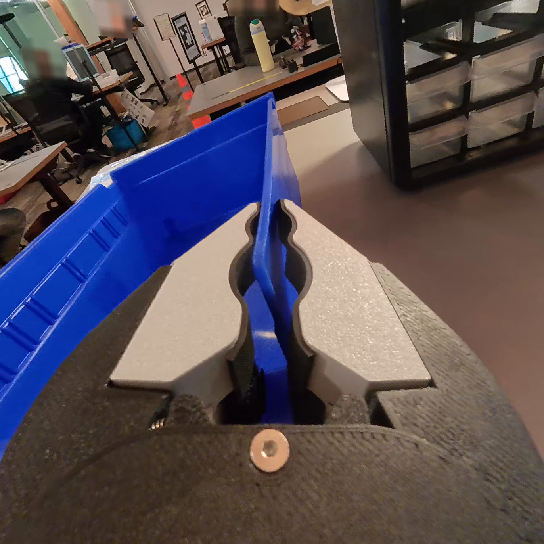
- What's the range from the camera to the spot at (x=313, y=322)?
(1) 79 millimeters
(2) 137 millimeters
(3) 240 millimeters
- (1)
- camera to the blue bin at pixel (x=176, y=184) distance pls
(1) 364 millimeters
(2) 545 millimeters
(3) 243 millimeters
- (1)
- Let me know the depth of the yellow bottle at pixel (x=261, y=48).
(1) 3323 millimeters
(2) 1705 millimeters
(3) 875 millimeters
- (2)
- Is distance camera to the black drawer cabinet at pixel (x=362, y=27) smaller than 100 millimeters?
(1) Yes
(2) No
- (2)
